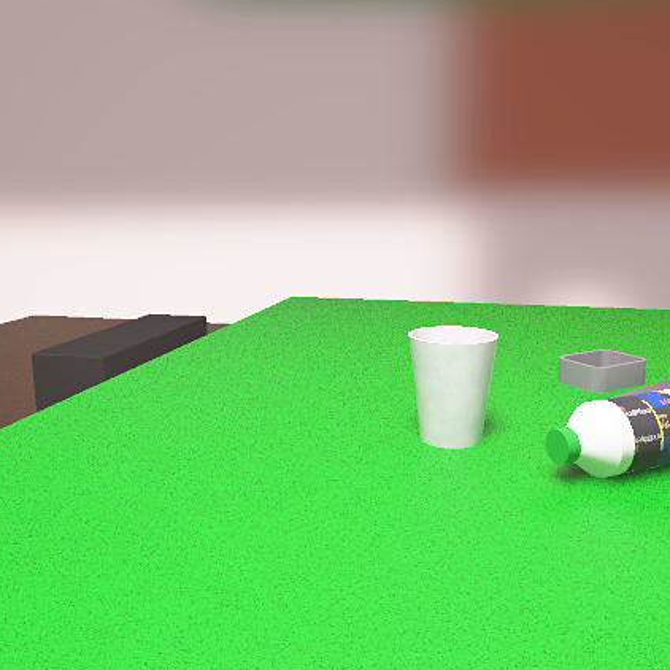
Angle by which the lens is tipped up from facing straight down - 78 degrees
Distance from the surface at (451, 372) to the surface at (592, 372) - 292 millimeters
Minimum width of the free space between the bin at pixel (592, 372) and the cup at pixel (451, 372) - 219 millimeters
